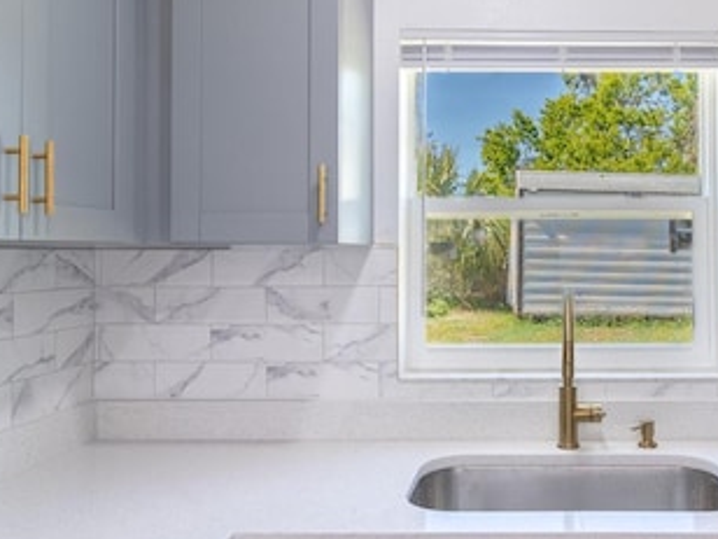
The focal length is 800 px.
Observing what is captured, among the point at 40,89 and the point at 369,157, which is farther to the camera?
the point at 369,157

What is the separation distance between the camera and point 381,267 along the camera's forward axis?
2.19 m

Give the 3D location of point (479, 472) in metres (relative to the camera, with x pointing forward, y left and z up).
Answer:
(1.99, -0.31, -0.51)

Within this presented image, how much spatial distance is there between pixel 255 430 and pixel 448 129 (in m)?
0.99

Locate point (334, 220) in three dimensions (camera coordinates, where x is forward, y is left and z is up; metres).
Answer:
(1.85, 0.05, 0.11)

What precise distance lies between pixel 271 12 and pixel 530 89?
76cm

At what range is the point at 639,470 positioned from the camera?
1931 mm

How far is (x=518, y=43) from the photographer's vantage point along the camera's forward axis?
216cm

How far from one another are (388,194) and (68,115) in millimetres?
839

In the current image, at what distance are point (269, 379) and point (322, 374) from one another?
0.14 meters

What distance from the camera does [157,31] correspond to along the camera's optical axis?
1.95m

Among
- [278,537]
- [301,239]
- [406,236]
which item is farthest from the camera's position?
[406,236]

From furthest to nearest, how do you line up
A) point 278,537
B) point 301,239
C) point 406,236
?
point 406,236
point 301,239
point 278,537

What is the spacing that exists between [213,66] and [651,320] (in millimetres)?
1321

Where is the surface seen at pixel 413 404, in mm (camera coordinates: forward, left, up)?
(2151, -153, -365)

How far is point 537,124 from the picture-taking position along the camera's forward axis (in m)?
2.23

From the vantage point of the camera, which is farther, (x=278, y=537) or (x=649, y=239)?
(x=649, y=239)

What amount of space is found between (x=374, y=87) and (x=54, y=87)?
867mm

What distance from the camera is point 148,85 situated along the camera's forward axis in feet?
6.40

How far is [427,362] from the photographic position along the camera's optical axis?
2.24 meters

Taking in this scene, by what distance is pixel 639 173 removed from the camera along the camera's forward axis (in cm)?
218

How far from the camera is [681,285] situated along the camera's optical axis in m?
2.16

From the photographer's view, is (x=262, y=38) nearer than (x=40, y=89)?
No
